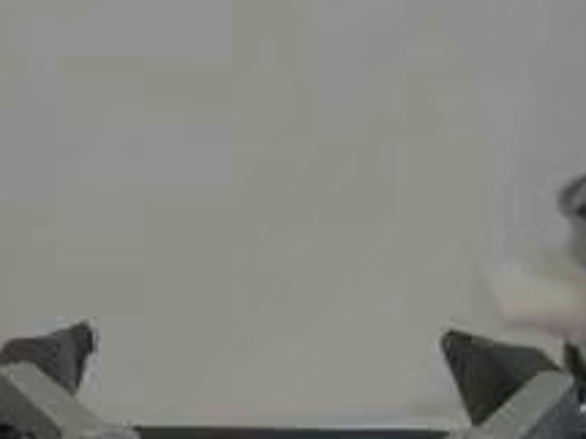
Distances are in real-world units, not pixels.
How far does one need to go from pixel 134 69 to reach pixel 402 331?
0.287 metres

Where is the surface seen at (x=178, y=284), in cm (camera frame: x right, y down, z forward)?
(-9.0, 4.9, 70.4)

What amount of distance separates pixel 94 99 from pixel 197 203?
112 mm

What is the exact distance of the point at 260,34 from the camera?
0.668 m

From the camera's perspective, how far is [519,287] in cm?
37.6

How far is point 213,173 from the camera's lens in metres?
0.687

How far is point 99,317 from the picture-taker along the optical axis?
2.325 ft

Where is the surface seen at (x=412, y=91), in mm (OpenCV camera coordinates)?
(89, -97, 677)

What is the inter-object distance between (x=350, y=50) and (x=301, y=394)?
0.269 meters

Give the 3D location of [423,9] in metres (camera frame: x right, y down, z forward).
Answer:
(0.097, -0.157, 0.665)

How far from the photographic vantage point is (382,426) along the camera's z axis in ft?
2.301

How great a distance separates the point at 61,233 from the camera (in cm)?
69.5

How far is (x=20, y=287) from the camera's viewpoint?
703 mm

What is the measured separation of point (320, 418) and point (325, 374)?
3.5 centimetres

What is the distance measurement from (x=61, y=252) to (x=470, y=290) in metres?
0.317

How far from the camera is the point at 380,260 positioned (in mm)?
701

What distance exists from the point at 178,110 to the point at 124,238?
109mm

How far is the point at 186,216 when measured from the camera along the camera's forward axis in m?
0.693
